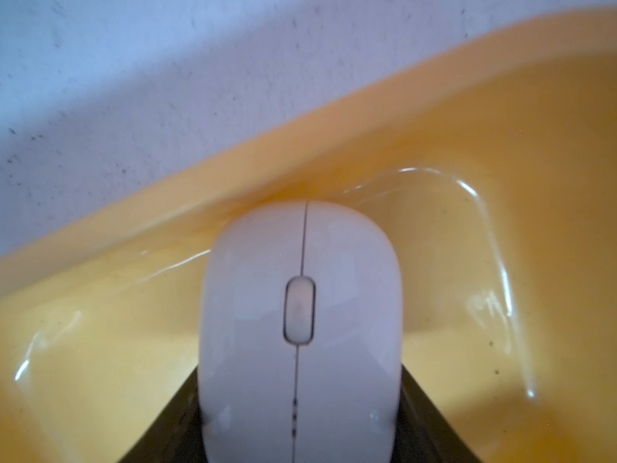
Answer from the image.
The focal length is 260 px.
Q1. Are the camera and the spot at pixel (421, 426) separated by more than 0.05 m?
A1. yes

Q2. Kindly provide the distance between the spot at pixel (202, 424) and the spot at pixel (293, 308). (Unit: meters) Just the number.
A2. 0.038

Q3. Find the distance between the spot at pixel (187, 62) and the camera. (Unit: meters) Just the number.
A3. 0.102

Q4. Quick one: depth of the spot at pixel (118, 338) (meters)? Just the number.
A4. 0.114

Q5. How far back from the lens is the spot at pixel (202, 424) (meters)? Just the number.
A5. 0.070

